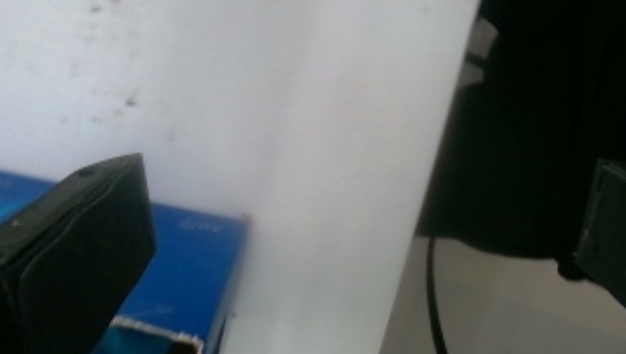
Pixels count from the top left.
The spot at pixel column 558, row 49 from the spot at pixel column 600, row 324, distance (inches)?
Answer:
43.1in
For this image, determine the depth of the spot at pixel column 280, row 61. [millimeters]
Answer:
348mm
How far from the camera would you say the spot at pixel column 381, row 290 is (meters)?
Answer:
0.403m
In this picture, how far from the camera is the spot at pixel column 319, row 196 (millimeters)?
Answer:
378mm
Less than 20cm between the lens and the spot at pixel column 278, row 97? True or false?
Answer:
false
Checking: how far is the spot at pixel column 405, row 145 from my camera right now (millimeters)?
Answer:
367mm
